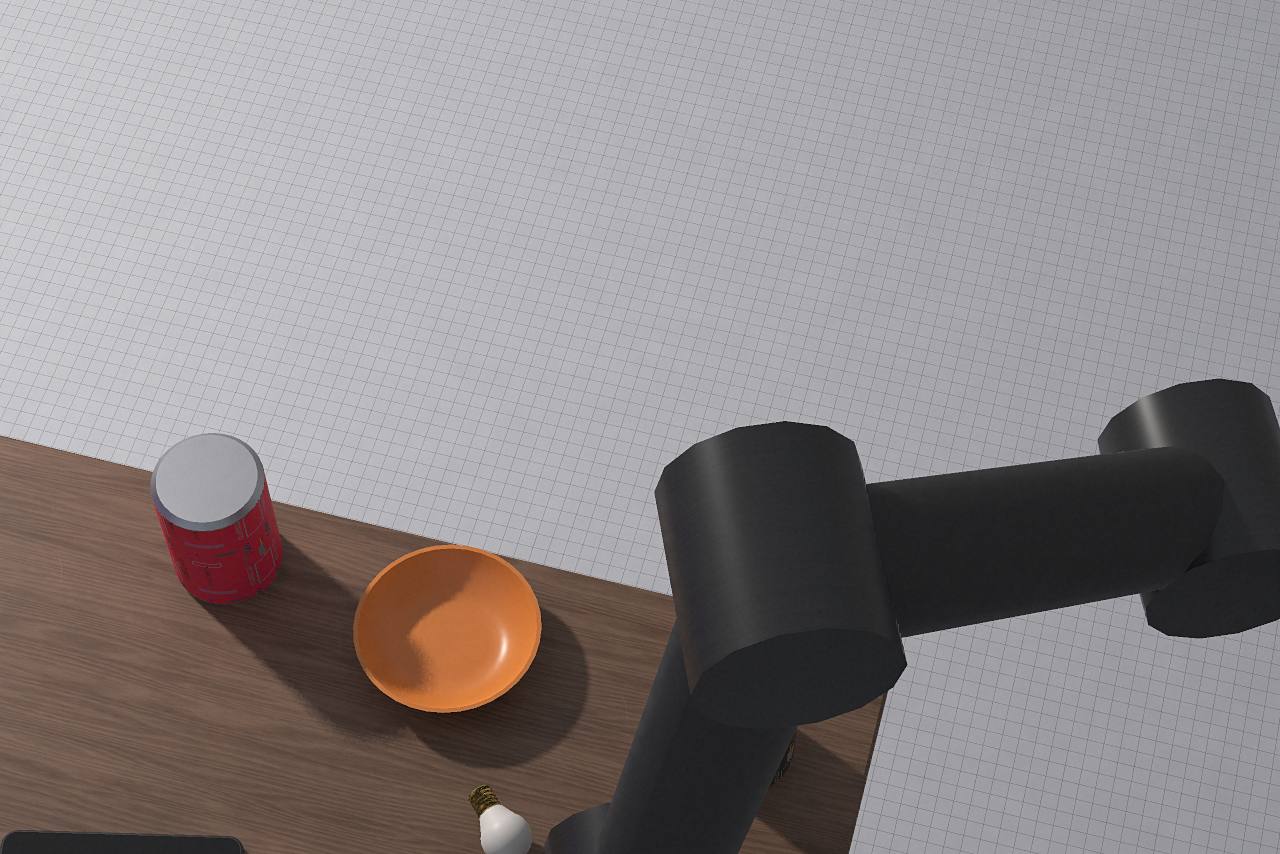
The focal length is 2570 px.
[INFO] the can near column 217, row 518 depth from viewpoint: 1.7 m
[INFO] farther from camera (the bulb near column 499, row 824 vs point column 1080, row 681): Point column 1080, row 681
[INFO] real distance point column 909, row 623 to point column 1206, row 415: 0.3 m
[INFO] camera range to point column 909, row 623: 1.2 m
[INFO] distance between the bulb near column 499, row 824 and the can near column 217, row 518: 0.3 m
